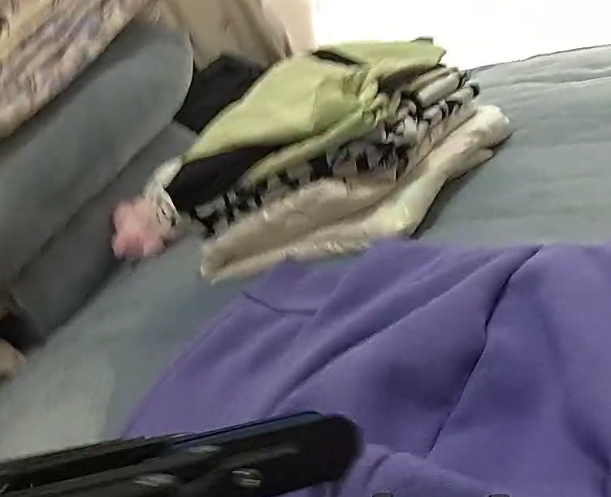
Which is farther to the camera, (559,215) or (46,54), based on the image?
(46,54)

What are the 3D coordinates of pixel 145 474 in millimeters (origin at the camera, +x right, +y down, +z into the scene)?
(-41, 50, 107)

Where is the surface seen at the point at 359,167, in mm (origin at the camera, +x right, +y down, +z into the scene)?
(52, -82, 503)

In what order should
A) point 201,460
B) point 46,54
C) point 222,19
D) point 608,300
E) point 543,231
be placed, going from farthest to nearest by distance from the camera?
1. point 222,19
2. point 46,54
3. point 543,231
4. point 608,300
5. point 201,460

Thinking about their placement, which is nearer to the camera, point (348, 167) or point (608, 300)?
point (608, 300)

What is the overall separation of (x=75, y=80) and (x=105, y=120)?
11.5 centimetres

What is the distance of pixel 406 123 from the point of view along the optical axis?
54.1cm

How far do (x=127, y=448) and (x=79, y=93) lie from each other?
98.4 cm

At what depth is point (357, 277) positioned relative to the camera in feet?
1.143

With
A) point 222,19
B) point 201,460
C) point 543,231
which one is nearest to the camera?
point 201,460

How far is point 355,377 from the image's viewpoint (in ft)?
0.754

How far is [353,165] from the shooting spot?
1.637 feet

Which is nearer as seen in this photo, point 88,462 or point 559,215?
point 88,462

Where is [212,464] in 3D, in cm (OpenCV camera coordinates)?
(-2.6, 5.3, 11.8)

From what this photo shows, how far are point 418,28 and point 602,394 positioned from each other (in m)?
1.595

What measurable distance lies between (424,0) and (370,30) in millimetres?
212

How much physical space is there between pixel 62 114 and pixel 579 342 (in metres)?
0.999

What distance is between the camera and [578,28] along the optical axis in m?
1.259

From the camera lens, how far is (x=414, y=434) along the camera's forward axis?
210 mm

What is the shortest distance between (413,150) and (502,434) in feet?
1.367

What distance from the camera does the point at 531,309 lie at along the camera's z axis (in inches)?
8.64

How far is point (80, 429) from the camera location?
454mm

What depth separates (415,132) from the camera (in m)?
0.544
